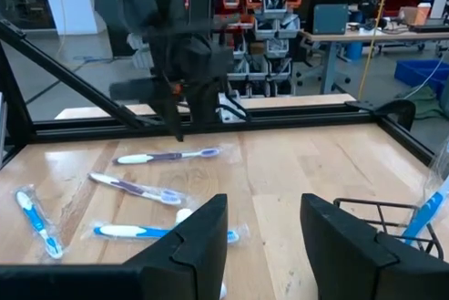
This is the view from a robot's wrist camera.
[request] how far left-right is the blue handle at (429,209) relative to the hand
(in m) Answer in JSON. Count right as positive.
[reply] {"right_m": 0.135}
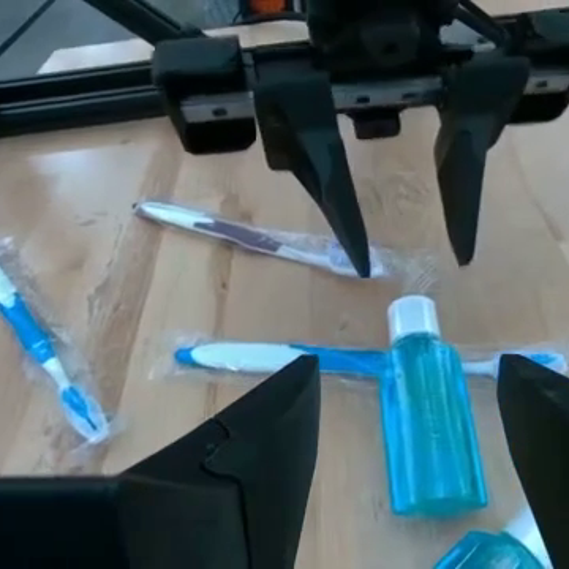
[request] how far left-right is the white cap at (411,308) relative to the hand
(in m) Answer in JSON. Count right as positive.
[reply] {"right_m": 0.013}
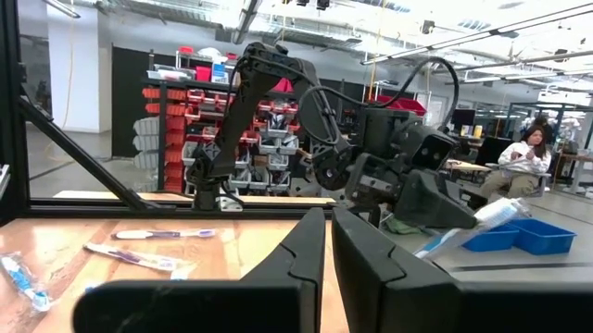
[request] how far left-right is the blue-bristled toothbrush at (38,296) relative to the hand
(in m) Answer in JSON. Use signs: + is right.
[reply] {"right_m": -0.330}
